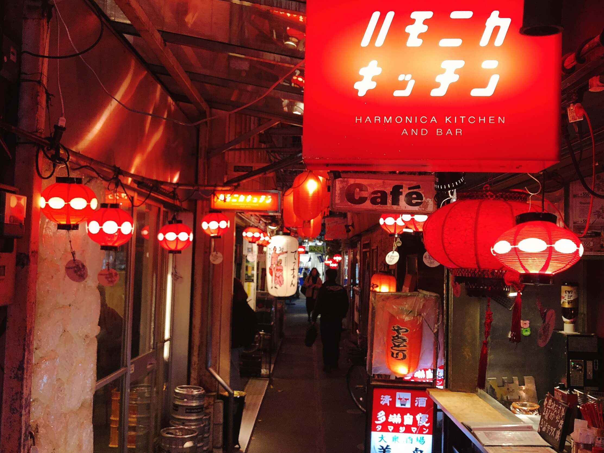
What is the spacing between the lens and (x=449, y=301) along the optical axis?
22.3 ft

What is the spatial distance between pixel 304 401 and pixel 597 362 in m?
6.51

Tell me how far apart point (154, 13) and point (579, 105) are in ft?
12.4

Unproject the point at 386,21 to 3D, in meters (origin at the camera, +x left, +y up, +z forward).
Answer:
(-0.47, 1.14, 3.01)

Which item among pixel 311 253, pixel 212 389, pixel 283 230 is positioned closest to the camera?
pixel 212 389

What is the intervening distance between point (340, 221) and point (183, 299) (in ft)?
34.5

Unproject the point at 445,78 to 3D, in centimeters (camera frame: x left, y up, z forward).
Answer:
(-77, 80, 291)

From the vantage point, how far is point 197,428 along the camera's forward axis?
23.2 feet

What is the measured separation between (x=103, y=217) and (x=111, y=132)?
1.22m

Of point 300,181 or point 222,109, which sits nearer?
point 300,181

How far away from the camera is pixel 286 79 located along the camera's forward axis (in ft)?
21.7

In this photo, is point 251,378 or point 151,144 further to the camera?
point 251,378

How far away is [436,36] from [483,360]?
9.76ft

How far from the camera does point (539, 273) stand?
3479 millimetres

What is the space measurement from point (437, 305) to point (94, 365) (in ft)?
13.9

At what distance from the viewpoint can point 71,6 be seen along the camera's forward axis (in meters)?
4.04

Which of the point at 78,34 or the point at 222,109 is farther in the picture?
the point at 222,109

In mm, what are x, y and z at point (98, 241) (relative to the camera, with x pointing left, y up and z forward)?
(1625, -116, 4221)

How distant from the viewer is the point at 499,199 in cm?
404

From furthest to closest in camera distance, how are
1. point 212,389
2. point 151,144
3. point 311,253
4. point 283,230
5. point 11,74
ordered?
point 311,253 → point 283,230 → point 212,389 → point 151,144 → point 11,74

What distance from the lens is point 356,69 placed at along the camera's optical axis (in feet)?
9.78

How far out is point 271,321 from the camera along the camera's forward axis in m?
14.5

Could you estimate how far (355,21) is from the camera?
303cm
